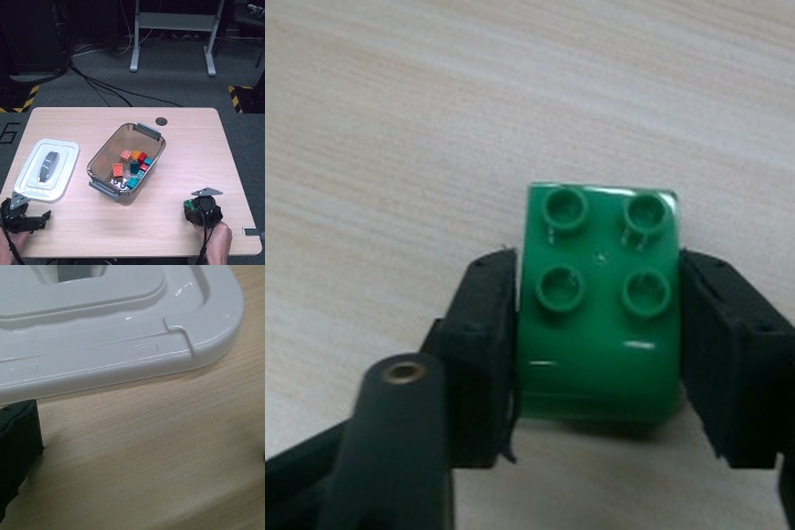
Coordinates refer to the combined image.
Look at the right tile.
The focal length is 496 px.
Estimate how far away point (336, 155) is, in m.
0.128
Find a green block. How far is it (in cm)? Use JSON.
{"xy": [598, 301], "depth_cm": 8.8}
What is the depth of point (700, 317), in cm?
8.1
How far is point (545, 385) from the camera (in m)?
0.085
